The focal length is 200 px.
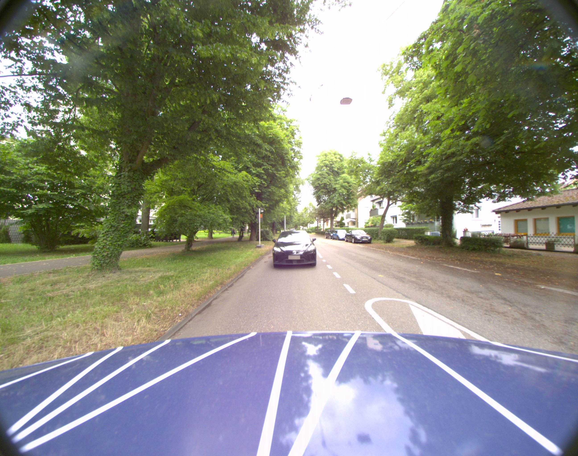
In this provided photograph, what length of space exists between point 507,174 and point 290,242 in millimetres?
11819

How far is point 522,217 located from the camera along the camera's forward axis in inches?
582

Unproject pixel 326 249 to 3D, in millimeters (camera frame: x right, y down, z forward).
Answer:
(2842, 1509, 15762)

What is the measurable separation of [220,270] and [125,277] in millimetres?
2650

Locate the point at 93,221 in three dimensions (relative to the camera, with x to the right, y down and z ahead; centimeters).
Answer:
(-1420, -62, 1462)

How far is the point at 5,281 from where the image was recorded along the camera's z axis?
5.52 meters

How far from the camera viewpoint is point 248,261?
9.55 metres

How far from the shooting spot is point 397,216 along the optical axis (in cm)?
3100

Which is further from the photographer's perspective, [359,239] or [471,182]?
[359,239]

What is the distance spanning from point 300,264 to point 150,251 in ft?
36.2

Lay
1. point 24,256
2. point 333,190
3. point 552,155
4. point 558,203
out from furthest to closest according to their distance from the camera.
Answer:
1. point 333,190
2. point 558,203
3. point 24,256
4. point 552,155

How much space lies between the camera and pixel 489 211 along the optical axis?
20192 millimetres

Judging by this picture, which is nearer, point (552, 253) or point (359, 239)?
point (552, 253)

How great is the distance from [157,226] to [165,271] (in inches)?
78.8

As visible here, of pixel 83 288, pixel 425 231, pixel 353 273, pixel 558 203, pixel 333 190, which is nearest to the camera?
pixel 83 288

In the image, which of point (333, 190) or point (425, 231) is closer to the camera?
point (425, 231)

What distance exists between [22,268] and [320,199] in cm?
3776

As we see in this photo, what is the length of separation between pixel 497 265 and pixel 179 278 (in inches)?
484

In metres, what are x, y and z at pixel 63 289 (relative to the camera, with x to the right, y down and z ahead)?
(-5.40, 1.42, 4.83)

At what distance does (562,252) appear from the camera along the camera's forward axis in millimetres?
10893

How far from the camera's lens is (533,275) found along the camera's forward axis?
6.73 meters

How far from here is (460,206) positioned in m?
11.9

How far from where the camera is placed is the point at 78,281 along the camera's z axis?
17.5 feet
